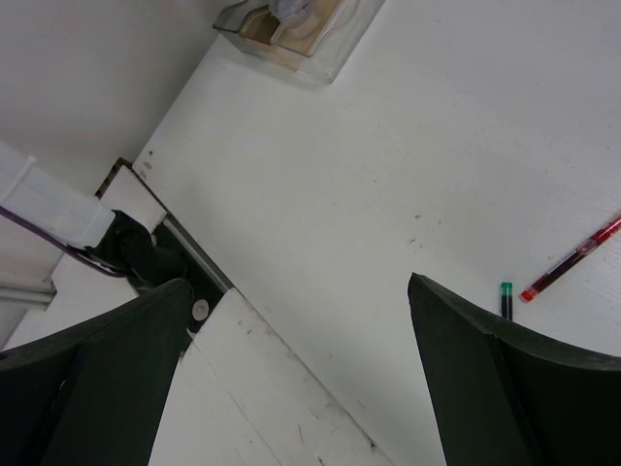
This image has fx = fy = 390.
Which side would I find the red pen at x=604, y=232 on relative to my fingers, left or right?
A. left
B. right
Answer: B. right
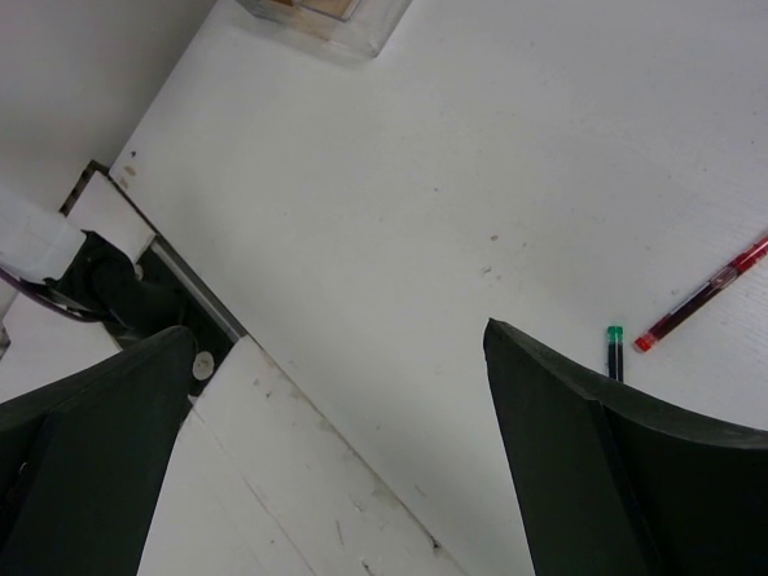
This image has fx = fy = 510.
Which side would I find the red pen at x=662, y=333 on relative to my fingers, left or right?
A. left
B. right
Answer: B. right
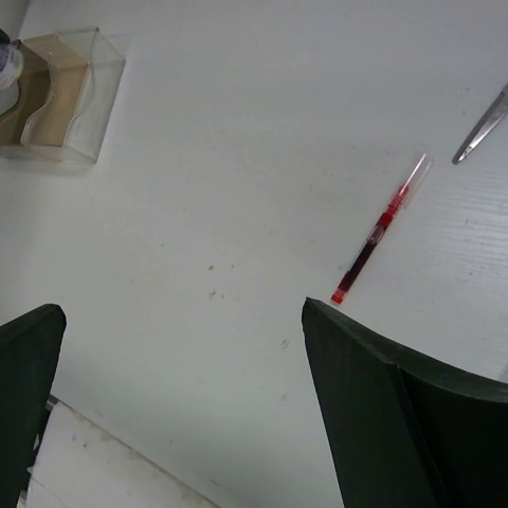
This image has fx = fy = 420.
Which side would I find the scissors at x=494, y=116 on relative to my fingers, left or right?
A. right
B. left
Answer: A. right
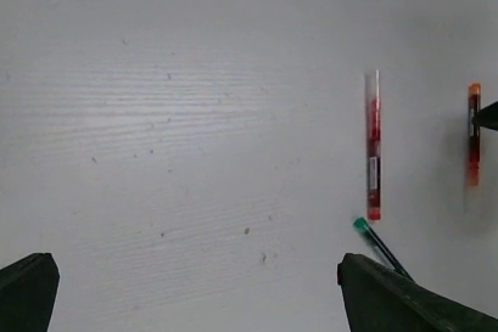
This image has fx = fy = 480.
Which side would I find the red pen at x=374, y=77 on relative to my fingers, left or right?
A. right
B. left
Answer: A. right
